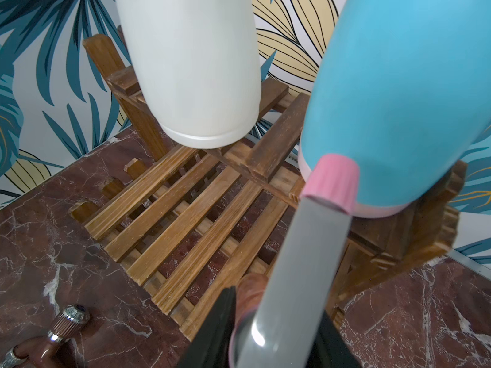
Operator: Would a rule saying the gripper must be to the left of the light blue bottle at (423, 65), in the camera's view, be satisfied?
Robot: Yes
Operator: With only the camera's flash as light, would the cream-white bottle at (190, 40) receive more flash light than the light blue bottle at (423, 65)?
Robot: No
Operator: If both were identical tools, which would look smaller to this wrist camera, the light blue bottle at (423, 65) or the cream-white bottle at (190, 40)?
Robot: The cream-white bottle
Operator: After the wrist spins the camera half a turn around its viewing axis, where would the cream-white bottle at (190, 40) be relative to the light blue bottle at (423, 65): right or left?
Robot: Right
